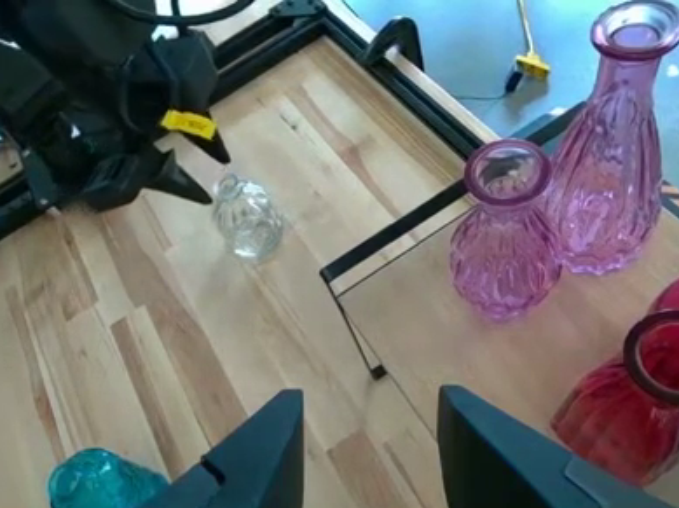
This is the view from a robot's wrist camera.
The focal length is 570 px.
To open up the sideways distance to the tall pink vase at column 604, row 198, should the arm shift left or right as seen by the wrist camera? left
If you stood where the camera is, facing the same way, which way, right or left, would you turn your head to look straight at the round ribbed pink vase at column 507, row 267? right
